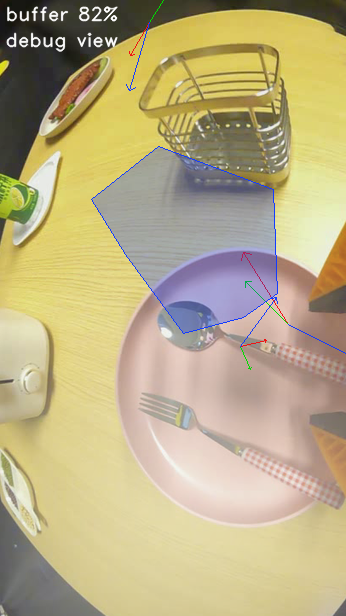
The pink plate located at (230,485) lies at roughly 7.4 inches from the camera.
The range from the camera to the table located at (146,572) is 9.1 inches.
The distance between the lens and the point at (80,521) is 11.5 inches.
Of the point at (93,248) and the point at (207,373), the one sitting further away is the point at (93,248).
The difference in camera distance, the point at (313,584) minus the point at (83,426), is -6.1 inches.
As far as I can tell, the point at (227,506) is 7.0 inches from the camera.
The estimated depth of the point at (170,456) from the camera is 8.5 inches.
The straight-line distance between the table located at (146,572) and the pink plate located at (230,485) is 8.3 inches.
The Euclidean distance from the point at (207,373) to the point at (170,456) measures 3.3 inches.
